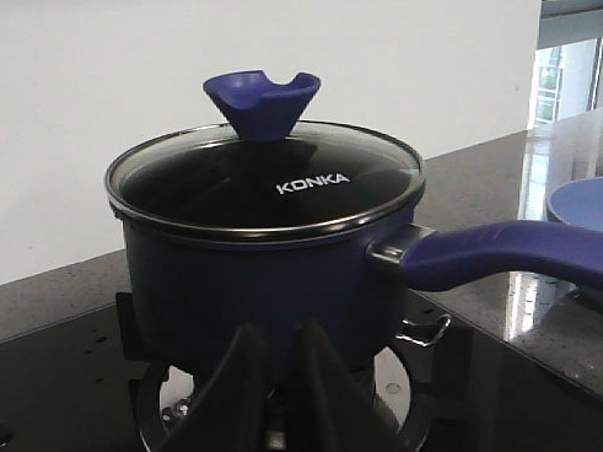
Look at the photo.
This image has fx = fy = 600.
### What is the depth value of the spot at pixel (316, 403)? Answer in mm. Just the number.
81

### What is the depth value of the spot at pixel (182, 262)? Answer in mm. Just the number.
276

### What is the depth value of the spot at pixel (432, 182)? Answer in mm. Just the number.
698

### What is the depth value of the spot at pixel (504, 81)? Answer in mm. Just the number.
831

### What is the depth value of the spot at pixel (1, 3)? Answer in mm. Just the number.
453

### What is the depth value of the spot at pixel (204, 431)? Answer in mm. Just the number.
73

